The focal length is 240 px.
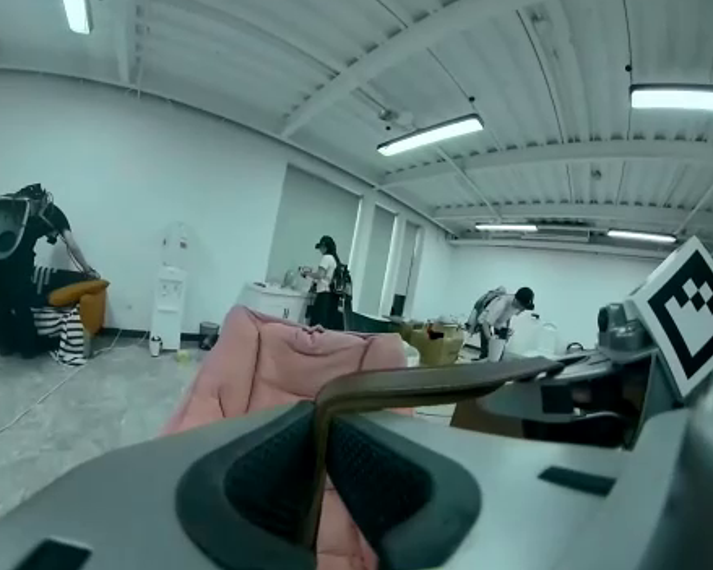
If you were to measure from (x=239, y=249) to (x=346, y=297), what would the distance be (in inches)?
54.91

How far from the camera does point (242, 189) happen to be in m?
2.583

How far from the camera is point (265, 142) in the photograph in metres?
2.702

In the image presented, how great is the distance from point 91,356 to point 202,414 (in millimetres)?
1965

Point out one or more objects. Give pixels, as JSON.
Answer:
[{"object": "strap", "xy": [444, 385]}]

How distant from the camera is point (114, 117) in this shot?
1.438 m

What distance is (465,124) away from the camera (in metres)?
1.838

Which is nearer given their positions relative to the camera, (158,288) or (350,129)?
(158,288)

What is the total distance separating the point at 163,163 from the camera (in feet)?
6.260

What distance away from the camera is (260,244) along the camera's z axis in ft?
9.262

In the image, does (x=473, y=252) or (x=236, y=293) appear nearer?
(x=236, y=293)

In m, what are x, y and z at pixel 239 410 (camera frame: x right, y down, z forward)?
(-0.333, 0.374, 0.618)

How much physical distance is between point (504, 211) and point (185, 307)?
5040 mm

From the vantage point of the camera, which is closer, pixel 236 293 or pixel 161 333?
pixel 161 333

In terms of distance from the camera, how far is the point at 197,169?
217.7cm

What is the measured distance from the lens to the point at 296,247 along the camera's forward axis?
326.8cm

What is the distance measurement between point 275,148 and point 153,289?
7.488ft

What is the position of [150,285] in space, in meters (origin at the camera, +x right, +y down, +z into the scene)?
(-2.116, 0.001, 1.988)
